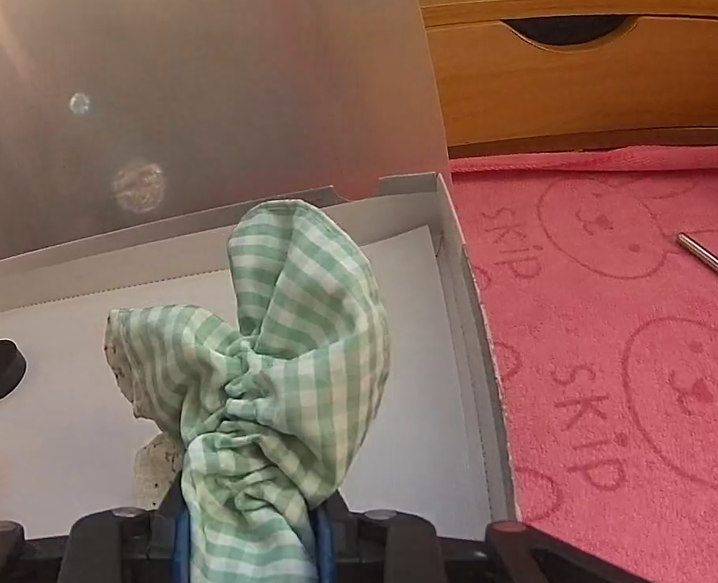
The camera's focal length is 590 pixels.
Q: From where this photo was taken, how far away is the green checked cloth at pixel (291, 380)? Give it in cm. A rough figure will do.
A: 11 cm.
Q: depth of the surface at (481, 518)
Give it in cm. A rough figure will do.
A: 17 cm.
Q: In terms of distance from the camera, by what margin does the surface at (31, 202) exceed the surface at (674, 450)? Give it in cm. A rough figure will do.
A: 11 cm.
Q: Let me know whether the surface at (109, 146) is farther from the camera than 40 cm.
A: No.
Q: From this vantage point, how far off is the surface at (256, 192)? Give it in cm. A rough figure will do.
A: 29 cm.
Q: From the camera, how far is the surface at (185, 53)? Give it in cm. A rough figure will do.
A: 26 cm.
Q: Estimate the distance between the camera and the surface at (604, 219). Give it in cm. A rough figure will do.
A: 27 cm.
